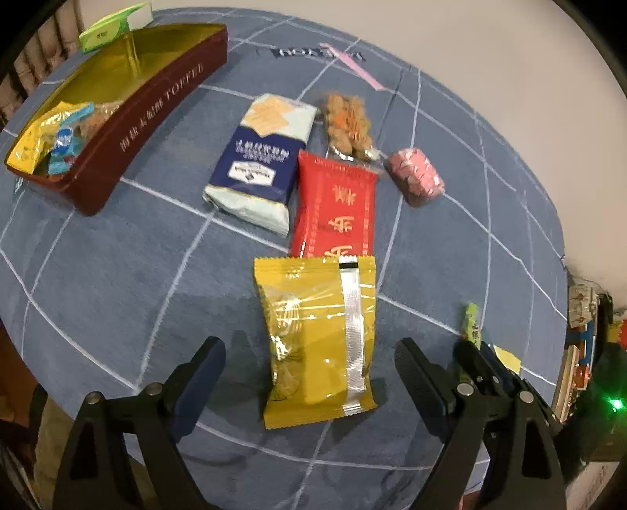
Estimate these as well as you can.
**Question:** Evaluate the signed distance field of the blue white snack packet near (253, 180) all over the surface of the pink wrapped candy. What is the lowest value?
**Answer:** 0.070 meters

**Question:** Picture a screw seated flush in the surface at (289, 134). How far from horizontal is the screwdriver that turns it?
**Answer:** 88°

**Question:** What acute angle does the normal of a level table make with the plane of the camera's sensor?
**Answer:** 68°

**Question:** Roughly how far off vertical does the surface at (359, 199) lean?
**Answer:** 83°

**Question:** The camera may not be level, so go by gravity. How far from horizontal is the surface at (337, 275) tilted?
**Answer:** 6°

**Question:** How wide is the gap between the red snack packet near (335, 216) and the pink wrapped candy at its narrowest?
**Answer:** 0.029 meters

